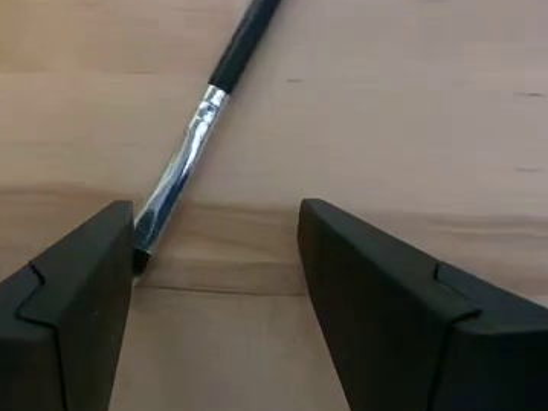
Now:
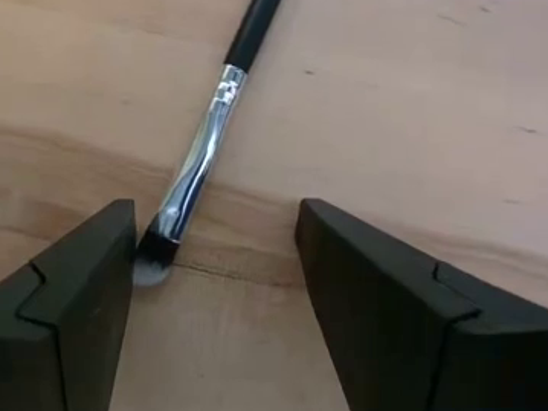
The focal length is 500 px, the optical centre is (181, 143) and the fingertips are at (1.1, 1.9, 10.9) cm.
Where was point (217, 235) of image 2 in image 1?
[230, 255]
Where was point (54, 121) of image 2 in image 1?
[58, 174]
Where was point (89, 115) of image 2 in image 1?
[89, 161]
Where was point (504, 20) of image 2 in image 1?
out of view
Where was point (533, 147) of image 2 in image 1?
[539, 111]
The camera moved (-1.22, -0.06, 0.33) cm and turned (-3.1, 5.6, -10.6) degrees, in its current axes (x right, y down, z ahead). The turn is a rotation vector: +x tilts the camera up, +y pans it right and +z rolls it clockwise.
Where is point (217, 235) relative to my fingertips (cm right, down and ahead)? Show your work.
In image 1: (230, 255)
Lens distortion: small
Without the rotation = (230, 255) rotated by (3.1, -5.6, 10.6) degrees = (162, 229)
Parallax in x = 162 − 217 = -55 px
Pixels from centre = 162 − 181 = -19 px
Depth = (focal length × move right − pixels from centre × move ahead) / parallax = (500 × (-1.22) − (-19) × 0.33) / (-55) = (-610 − (-6.27)) / (-55) = -603.73 / (-55) = 11.0 cm
Right of the camera = (x − centre x) × depth / focal length = (217 − 181) × 11.0 / 500 = 0.8 cm
Down from the camera = (y − centre y) × depth / focal length = (235 − 143) × 11.0 / 500 = 2.0 cm
From the fingertips = (right, down, depth) − fingertips = (0.8, 2.0, 11.0) − (1.1, 1.9, 10.9) = (-0.3, 0.1, 0.1) cm
Between the fingers? yes
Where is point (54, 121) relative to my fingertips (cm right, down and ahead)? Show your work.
In image 1: (58, 174)
Lens distortion: small
Without the rotation = (58, 174) rotated by (3.1, -5.6, 10.6) degrees = (4, 119)
Parallax in x = 4 − 54 = -50 px
Pixels from centre = 4 − 181 = -177 px
Depth = (focal length × move right − pixels from centre × move ahead) / parallax = (500 × (-1.22) − (-177) × 0.33) / (-50) = (-610 − (-58.41)) / (-50) = -551.59 / (-50) = 11.0 cm
Right of the camera = (x − centre x) × depth / focal length = (54 − 181) × 11.0 / 500 = -2.8 cm
Down from the camera = (y − centre y) × depth / focal length = (121 − 143) × 11.0 / 500 = -0.5 cm
From the fingertips = (right, down, depth) − fingertips = (-2.8, -0.5, 11.0) − (1.1, 1.9, 10.9) = (-3.9, -2.4, 0.1) cm
Between the fingers? no
